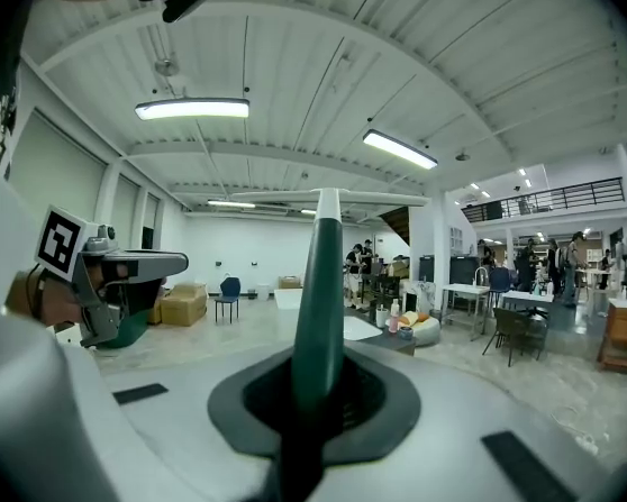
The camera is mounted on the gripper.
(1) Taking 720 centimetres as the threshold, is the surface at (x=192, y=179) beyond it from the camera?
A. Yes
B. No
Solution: B
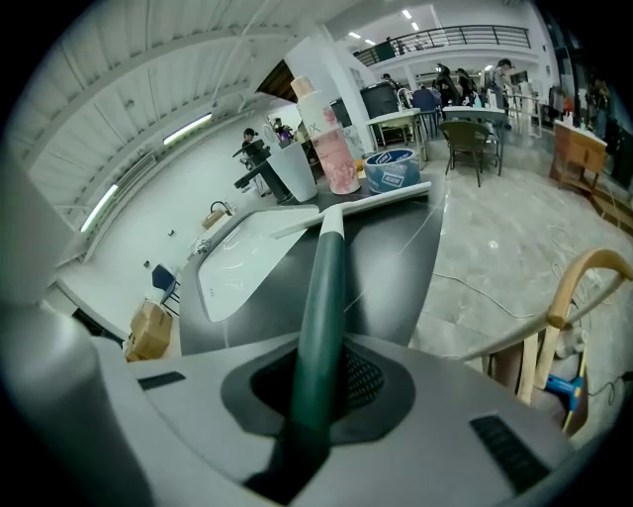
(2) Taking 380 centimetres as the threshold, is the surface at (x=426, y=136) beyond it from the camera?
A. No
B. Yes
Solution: A
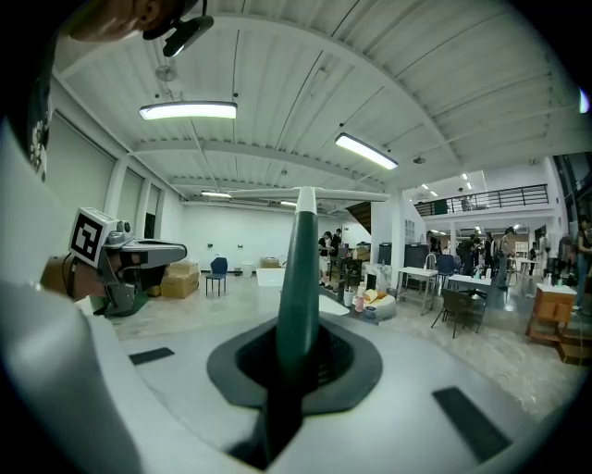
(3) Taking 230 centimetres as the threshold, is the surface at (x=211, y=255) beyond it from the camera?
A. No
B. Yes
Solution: B
